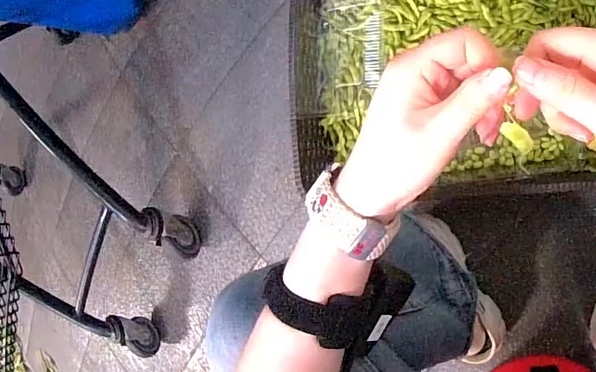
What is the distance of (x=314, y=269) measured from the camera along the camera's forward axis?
25.3cm

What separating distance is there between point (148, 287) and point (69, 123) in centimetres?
58.5

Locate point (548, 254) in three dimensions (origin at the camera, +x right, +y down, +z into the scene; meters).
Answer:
(0.391, 0.108, 0.619)

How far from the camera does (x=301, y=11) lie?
28.65 inches

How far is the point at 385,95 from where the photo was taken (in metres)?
0.218

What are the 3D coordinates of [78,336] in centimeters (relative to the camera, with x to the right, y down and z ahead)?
(-76.7, 44.7, 129.2)

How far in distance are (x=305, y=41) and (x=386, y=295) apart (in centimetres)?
54.2

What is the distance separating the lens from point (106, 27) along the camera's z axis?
3.861 ft

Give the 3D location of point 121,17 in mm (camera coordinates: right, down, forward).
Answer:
(-534, -459, 1132)

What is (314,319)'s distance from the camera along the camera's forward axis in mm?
263

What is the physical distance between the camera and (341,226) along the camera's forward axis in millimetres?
241

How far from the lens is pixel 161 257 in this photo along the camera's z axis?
1.036 metres

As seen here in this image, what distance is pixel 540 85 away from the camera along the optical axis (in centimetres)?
16.5

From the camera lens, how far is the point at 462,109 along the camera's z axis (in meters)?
0.195
